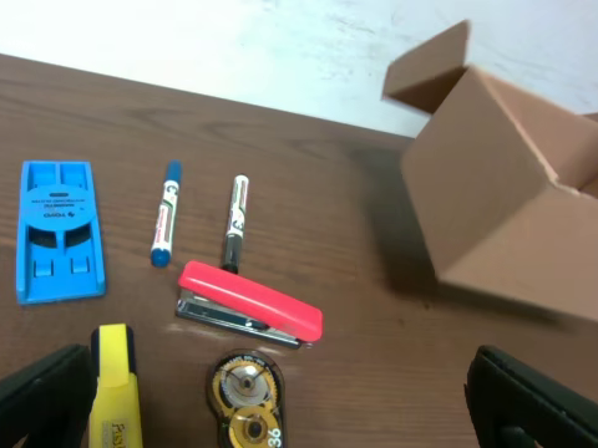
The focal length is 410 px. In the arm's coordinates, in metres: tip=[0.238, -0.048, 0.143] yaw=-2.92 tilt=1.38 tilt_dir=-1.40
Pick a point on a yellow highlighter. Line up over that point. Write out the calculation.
Yellow highlighter: pixel (116, 422)
Going straight down, the gripper lands: below the image
Error right in the image: about -0.047 m
Error up in the image: about 0.046 m
Image right, in the arm's axes = (cos(yaw), sin(yaw)) = (cos(-2.92), sin(-2.92)) = (-0.976, -0.220)
Image up, in the arm's axes = (-sin(yaw), cos(yaw)) = (0.220, -0.976)
Move = error right * image right + error up * image up = -0.047 * (-0.976, -0.220) + 0.046 * (0.220, -0.976) = (0.056, -0.035) m
Target = tip + move = (0.238, -0.048) + (0.056, -0.035) = (0.294, -0.083) m
Length of the move = sqrt(0.056^2 + (-0.035)^2) = 0.066 m
Lined up to begin with (within 0.02 m)? 0.066 >= 0.02, so no
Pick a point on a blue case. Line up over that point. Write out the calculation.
Blue case: pixel (57, 255)
Going straight down, the gripper lands: below the image
Error right in the image: about -0.123 m
Error up in the image: about 0.157 m
Image right, in the arm's axes = (cos(yaw), sin(yaw)) = (cos(-2.92), sin(-2.92)) = (-0.976, -0.220)
Image up, in the arm's axes = (-sin(yaw), cos(yaw)) = (0.220, -0.976)
Move = error right * image right + error up * image up = -0.123 * (-0.976, -0.220) + 0.157 * (0.220, -0.976) = (0.155, -0.126) m
Target = tip + move = (0.238, -0.048) + (0.155, -0.126) = (0.393, -0.174) m
Length of the move = sqrt(0.155^2 + (-0.126)^2) = 0.200 m
Lined up to begin with (within 0.02 m)? 0.200 >= 0.02, so no
